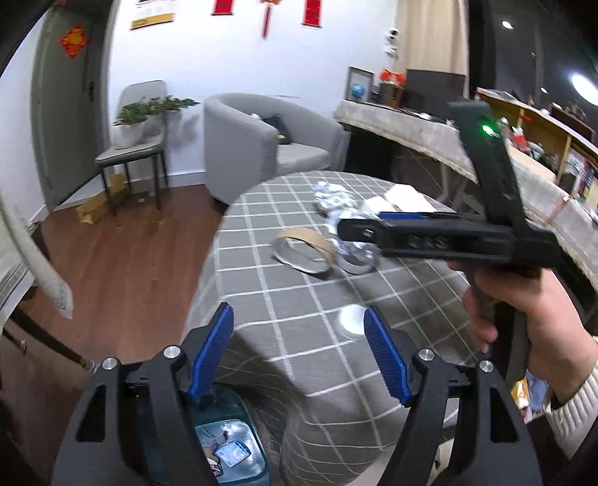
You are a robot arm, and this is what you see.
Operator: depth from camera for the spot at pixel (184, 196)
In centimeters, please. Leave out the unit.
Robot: 139.2
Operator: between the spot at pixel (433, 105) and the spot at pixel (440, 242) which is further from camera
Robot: spot at pixel (433, 105)
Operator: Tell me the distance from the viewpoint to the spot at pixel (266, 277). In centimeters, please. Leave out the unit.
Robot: 21.0
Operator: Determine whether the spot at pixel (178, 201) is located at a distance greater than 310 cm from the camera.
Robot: No
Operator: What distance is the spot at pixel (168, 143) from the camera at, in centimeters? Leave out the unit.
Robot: 130.3
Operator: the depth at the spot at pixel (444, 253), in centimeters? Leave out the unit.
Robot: 10.6
